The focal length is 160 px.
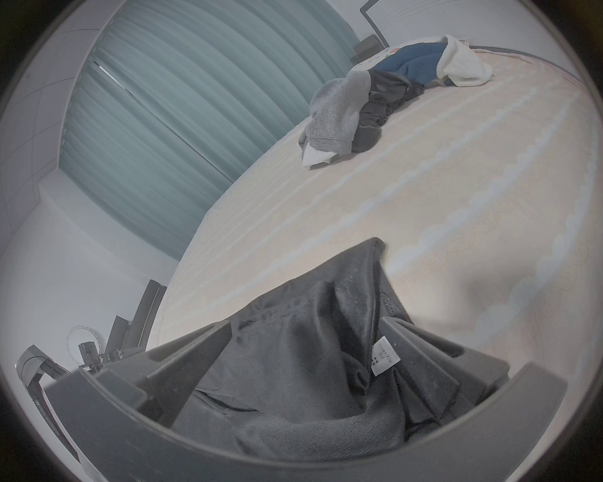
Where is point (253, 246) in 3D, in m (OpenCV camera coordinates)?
(-0.089, 0.011, 0.299)

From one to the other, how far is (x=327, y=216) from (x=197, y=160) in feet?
5.373

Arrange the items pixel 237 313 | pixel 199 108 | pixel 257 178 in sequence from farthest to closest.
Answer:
pixel 199 108, pixel 257 178, pixel 237 313

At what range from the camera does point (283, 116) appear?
1.139 meters

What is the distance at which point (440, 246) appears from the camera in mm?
101

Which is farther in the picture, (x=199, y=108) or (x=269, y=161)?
(x=199, y=108)

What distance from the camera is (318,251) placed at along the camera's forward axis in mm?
184

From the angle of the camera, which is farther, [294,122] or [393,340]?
[294,122]

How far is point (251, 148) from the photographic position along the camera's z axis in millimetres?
1287

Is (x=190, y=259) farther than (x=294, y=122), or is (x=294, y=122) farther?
(x=294, y=122)

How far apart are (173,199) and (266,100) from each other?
1.380 metres

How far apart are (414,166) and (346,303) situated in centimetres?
17.1

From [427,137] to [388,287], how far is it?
8.38 inches

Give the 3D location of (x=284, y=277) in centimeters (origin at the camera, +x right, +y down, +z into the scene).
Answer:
(-2.0, 4.4, 19.6)

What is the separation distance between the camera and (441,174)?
0.419ft

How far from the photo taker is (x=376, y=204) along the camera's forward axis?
16.7cm

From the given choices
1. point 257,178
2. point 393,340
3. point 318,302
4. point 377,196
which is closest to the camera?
point 393,340

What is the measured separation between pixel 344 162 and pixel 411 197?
15.7 cm

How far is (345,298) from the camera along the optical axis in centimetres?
11.9

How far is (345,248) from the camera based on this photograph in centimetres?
16.2

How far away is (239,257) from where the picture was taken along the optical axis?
1.032 feet

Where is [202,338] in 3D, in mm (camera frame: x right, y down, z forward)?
(-47, 47, 63)

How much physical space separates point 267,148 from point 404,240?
1.480 metres
